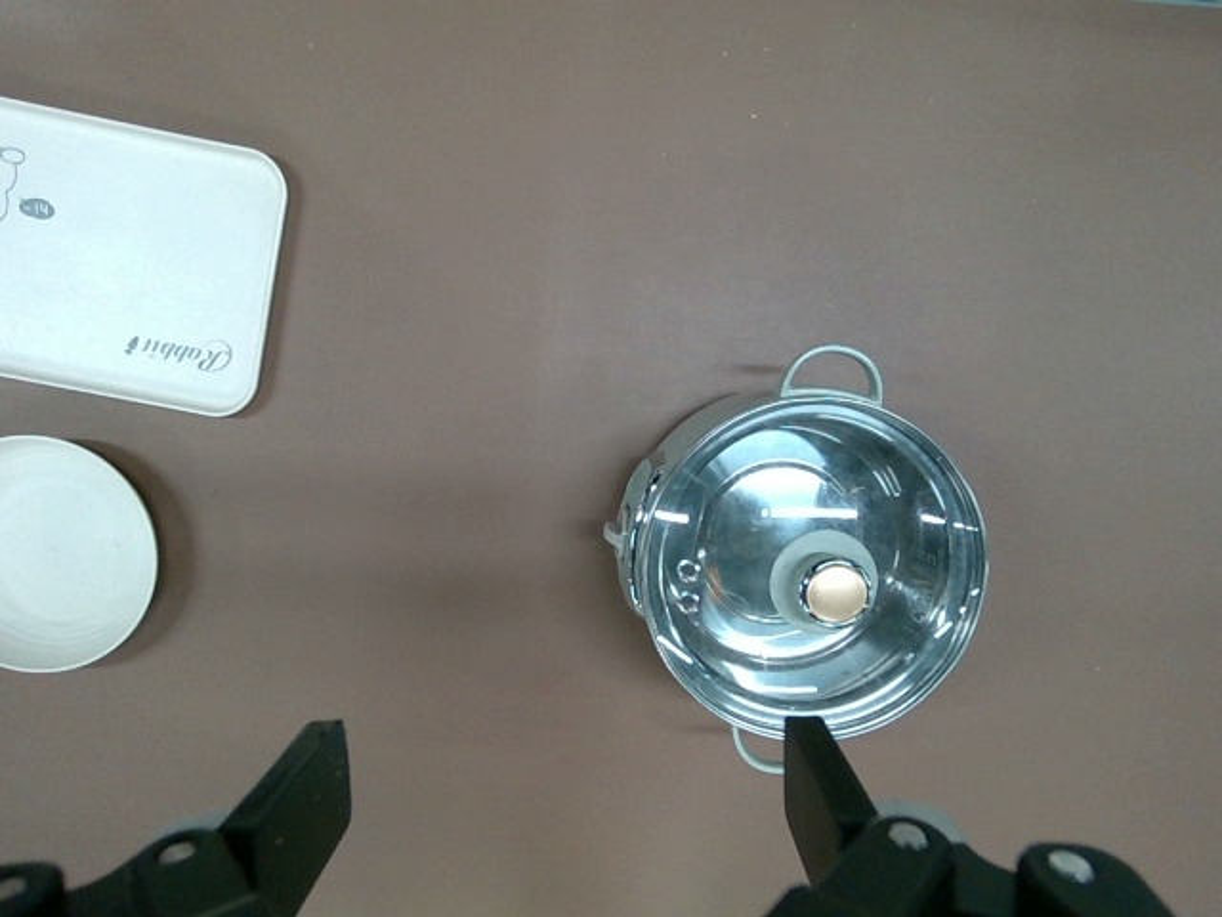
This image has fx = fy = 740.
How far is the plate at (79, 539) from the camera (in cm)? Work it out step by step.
Actual span ≈ 18.5 cm
Opposite edges: (79, 447), (79, 665)
Apparent span = 665 - 447 = 218 px
Depth = focal length · actual span / apparent span = 740 · 18.5 / 218 = 62.8 cm
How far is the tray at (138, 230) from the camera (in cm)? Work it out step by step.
Actual span ≈ 22.2 cm
Opposite edges: (100, 395), (150, 128)
Apparent span = √((150 - 100)² + (395 - 128)²) = 272 px
Depth = focal length · actual span / apparent span = 740 · 22.2 / 272 = 60.4 cm
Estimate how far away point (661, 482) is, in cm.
51.3
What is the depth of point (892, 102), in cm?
60.9
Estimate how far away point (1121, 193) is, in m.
0.620
